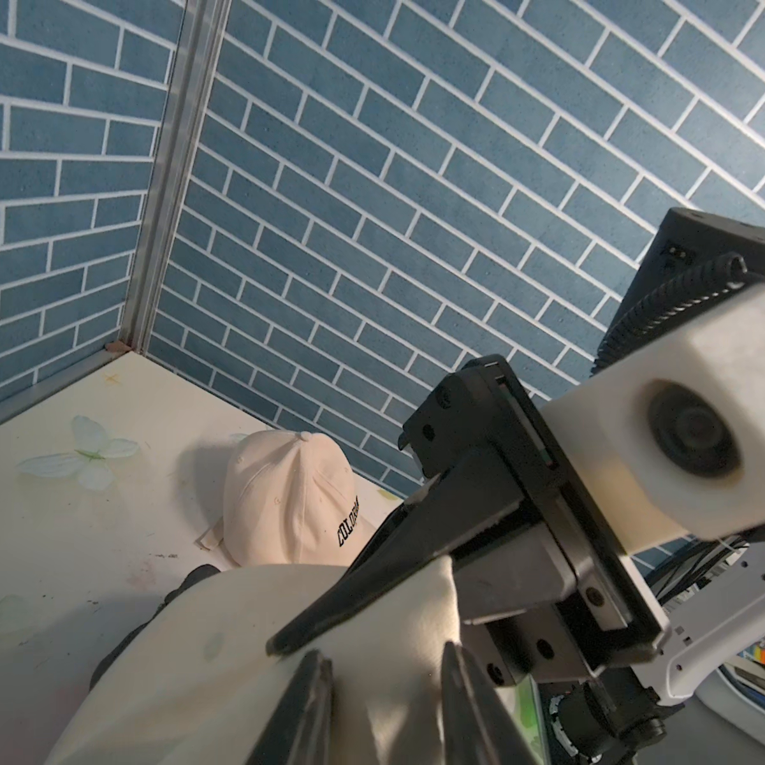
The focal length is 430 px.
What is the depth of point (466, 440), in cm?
14.7
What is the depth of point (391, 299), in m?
0.65
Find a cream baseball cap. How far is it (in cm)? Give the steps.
Pixel: (292, 519)
Edge pixels: (224, 498), (357, 498)
Size in the image = 357 - 224 = 133 px
Actual size ≈ 15.7 cm
Distance from the camera = focal length * actual size / size in the image = 430 * 15.7 / 133 = 50.8 cm
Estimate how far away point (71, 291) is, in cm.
53.8
